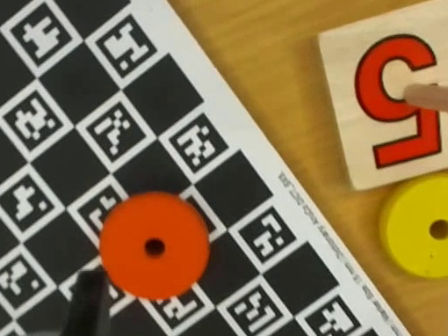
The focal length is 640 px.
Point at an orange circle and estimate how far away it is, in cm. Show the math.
Position in the image: (154, 243)
Edge pixels: (99, 246), (208, 246)
Size in pixels = 208 - 99 = 109 px
Real size ≈ 3.6 cm
Depth = focal length · real size / size in pixels = 640 · 3.6 / 109 = 21.1 cm
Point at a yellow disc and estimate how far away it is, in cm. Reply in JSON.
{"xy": [435, 221], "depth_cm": 22.4}
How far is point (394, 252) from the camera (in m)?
0.222
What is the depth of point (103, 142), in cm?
21.9
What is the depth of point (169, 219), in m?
0.213
